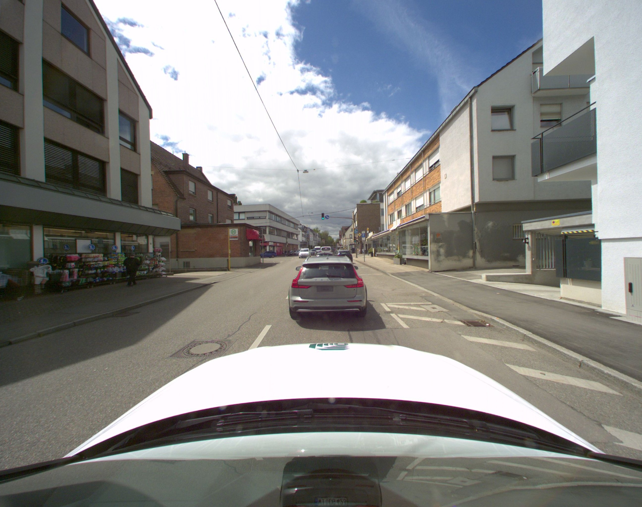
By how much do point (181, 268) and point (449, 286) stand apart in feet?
77.7

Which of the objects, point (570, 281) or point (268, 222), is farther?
point (268, 222)

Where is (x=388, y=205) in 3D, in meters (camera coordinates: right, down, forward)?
(9.23, -6.74, 35.07)

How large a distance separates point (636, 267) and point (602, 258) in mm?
866

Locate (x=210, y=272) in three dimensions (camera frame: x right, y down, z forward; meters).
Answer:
(-8.92, 1.58, 18.58)

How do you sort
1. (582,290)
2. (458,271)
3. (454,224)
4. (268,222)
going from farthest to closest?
(268,222), (454,224), (458,271), (582,290)

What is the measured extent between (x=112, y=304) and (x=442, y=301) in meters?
10.4

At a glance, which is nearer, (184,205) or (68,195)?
(68,195)

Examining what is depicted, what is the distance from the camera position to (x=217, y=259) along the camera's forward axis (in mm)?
23438

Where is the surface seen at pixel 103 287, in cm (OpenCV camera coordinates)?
(-983, 155, 1065)

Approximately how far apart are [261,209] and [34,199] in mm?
49594

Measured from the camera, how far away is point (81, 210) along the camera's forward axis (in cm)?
951

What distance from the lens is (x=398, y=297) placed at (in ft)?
26.1

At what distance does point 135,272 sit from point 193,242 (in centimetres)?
1316

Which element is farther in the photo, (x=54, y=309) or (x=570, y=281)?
(x=54, y=309)

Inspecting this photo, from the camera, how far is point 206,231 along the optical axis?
2349cm

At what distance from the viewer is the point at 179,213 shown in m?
24.0

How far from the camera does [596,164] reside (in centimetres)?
546

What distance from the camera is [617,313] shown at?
5.06 meters

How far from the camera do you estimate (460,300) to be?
7.10 meters

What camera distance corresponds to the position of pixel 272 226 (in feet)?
196

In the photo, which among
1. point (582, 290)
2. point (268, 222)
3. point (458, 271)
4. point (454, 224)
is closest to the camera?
point (582, 290)

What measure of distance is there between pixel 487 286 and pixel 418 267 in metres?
7.42
